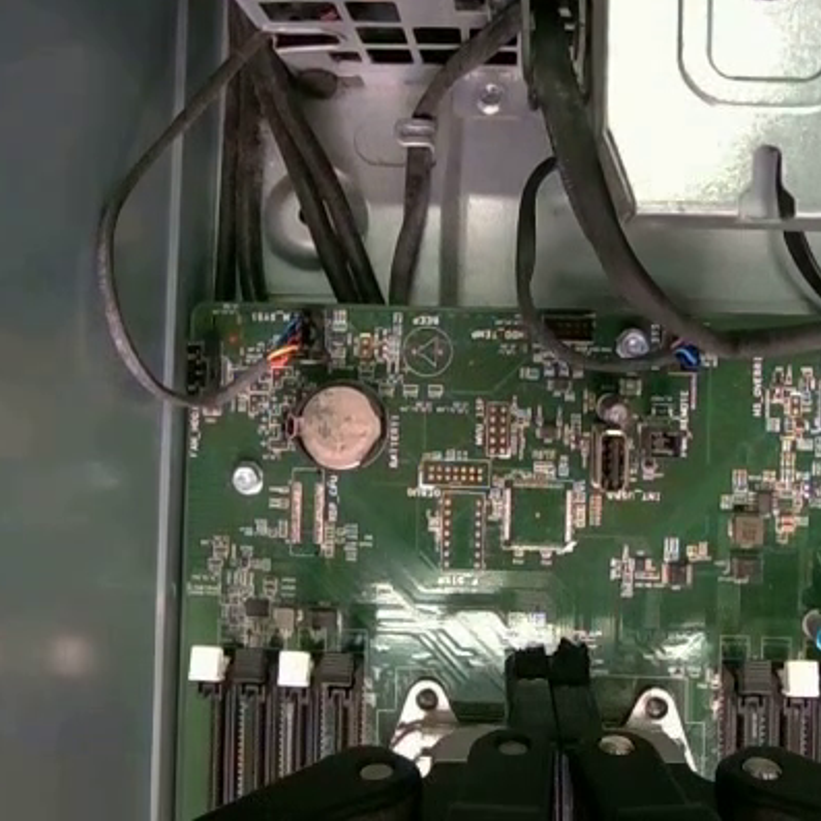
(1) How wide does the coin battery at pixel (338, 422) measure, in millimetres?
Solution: 21
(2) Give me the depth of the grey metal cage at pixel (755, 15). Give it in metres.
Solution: 0.121
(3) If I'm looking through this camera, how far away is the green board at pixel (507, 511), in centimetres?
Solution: 20.1
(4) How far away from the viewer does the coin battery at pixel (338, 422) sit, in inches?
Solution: 7.8
